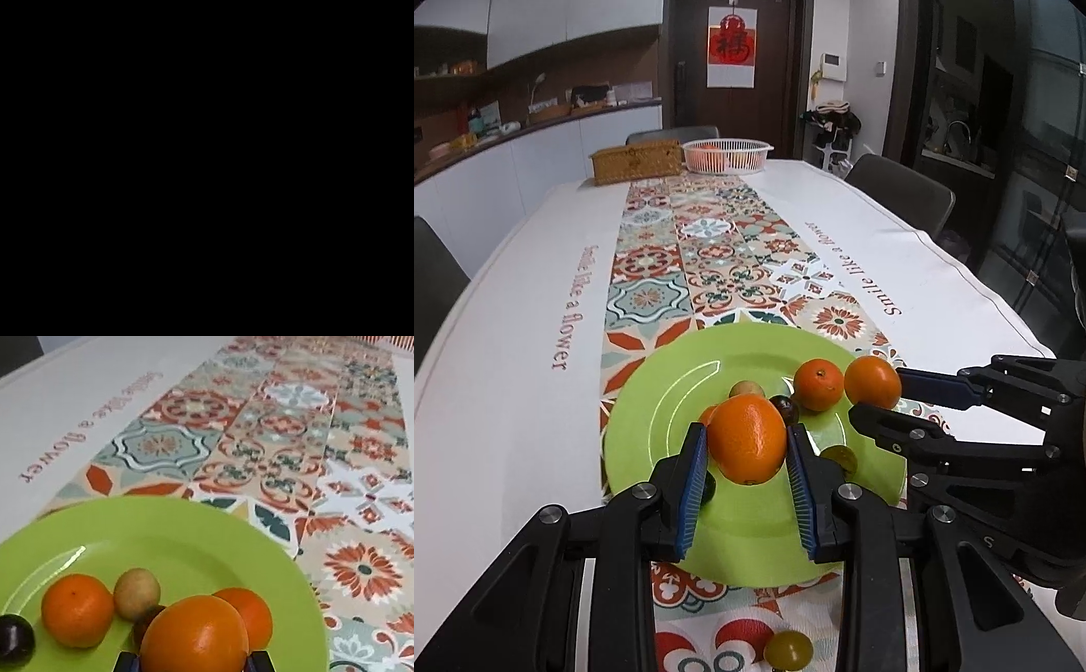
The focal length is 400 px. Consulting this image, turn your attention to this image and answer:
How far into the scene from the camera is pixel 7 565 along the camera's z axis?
234mm

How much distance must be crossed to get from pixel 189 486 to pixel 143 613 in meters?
0.146

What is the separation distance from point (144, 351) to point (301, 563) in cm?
49.3

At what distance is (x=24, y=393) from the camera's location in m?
0.504

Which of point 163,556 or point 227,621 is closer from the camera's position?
point 227,621

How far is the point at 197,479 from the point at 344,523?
12.7cm

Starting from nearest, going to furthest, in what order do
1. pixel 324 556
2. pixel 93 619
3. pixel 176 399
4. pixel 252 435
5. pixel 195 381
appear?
pixel 93 619, pixel 324 556, pixel 252 435, pixel 176 399, pixel 195 381

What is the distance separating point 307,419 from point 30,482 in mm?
300

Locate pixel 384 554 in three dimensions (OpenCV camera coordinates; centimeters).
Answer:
(13.3, 3.5, 27.6)

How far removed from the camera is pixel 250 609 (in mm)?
191

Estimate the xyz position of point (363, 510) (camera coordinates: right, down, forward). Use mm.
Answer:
(131, 3, 315)

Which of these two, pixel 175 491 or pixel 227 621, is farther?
pixel 175 491

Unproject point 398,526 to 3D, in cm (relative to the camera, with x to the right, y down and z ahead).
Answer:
(15.9, 1.5, 30.1)

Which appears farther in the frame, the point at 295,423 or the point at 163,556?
the point at 295,423

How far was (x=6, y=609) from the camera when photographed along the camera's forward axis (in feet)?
0.704

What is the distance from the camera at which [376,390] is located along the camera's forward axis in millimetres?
540

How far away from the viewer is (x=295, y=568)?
0.233 meters

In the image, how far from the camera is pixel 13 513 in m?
0.302

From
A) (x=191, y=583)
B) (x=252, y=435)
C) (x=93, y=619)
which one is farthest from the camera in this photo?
(x=252, y=435)

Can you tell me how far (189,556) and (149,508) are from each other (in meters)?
0.048

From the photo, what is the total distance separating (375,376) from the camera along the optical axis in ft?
1.922

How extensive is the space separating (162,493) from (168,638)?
0.712ft

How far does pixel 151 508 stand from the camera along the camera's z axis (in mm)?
276
